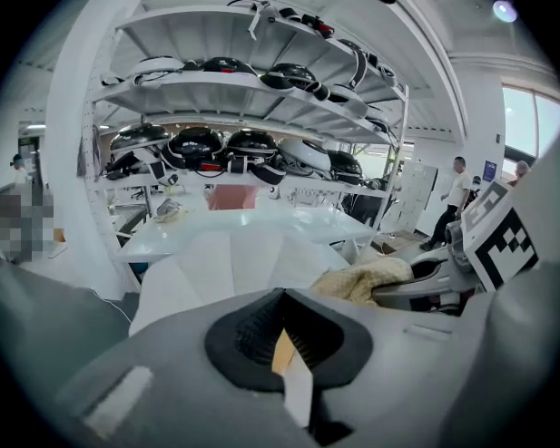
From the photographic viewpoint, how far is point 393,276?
137 mm

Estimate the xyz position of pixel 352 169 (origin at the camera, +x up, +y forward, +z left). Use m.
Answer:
(0.388, 0.864, -0.511)

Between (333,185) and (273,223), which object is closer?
(333,185)

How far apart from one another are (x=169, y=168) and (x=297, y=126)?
101.9 cm

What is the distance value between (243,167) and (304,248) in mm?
431

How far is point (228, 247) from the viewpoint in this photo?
56.0 cm

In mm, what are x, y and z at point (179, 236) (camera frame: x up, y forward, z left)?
(-76, 743, 627)

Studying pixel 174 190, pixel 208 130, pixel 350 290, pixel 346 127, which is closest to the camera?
pixel 350 290

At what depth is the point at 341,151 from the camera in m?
0.933

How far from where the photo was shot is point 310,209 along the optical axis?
140.4 centimetres

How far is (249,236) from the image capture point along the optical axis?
0.583 meters

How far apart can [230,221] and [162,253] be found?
501mm

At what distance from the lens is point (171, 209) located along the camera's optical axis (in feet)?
2.860

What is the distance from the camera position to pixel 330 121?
30.26 inches

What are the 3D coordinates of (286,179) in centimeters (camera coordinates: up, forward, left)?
(21.3, 62.9, -3.0)

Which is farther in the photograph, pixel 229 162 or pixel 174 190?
pixel 174 190

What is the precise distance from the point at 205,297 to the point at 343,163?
1.130m

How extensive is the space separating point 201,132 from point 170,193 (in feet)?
12.027

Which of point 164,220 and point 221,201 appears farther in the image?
point 221,201

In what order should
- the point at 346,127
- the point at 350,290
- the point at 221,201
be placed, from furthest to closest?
1. the point at 221,201
2. the point at 346,127
3. the point at 350,290

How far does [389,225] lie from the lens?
3209 mm

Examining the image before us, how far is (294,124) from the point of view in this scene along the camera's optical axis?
1009 mm

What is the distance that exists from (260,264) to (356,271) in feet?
1.494
